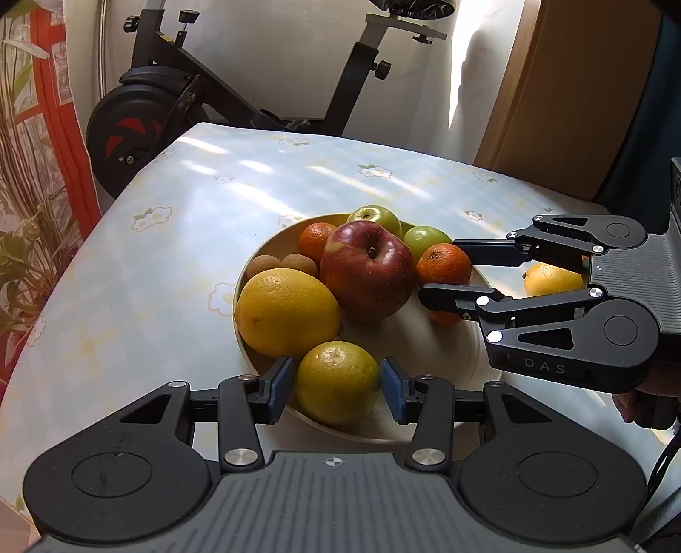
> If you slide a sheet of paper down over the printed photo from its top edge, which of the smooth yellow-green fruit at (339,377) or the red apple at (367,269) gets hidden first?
the red apple
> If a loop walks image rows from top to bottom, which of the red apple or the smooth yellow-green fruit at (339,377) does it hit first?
the red apple
